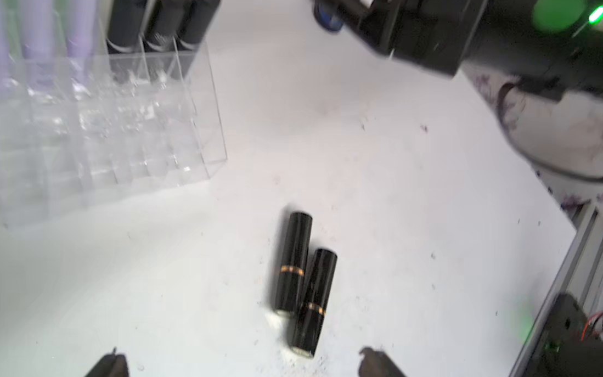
(1) Work out whether point x=375, y=303 or point x=1, y=206 is the more distant one. Format: JSON
Solution: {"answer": "point x=375, y=303"}
(2) What's the spatial distance between point x=375, y=303 and point x=214, y=250 (mm)? Format: JSON
Solution: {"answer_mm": 157}
(3) Give an estimate of the distance between point x=149, y=276 and point x=338, y=202. Answer in mm. Format: JSON
Solution: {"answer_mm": 189}
(4) distance camera point x=564, y=226
Answer in mm. Format: JSON
Solution: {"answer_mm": 590}
(5) Which is farther from the spot the photo was taken from, point x=149, y=276 or point x=366, y=181? Format: JSON
Solution: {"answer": "point x=366, y=181"}
